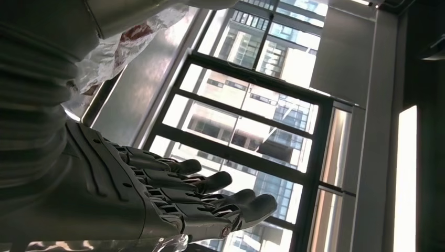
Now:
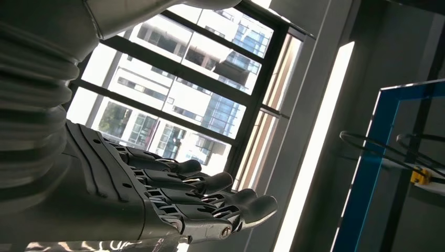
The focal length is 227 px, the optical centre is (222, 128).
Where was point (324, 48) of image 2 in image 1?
[376, 116]
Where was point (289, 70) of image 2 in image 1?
[341, 142]
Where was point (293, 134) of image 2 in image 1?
[364, 214]
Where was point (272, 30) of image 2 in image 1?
[315, 106]
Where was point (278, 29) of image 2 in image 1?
[322, 105]
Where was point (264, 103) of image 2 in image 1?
[321, 179]
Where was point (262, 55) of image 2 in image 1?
[309, 131]
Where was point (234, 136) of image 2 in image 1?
[293, 220]
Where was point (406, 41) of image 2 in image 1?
out of view
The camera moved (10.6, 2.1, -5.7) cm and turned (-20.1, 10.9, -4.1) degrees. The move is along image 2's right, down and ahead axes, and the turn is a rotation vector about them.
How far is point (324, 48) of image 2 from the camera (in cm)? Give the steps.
In image 1: (376, 116)
Lens distortion: small
Without the rotation = (376, 116) rotated by (20.1, -10.9, 4.1) degrees = (331, 46)
Disparity in x = 331 - 324 = 7 px, too small to triangulate
Estimated depth ≈ 369.1 cm
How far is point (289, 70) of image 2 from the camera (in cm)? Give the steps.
In image 1: (341, 142)
Lens distortion: small
Without the rotation = (341, 142) rotated by (20.1, -10.9, 4.1) degrees = (295, 69)
Disparity in x = 295 - 289 = 6 px, too small to triangulate
Estimated depth ≈ 390.5 cm
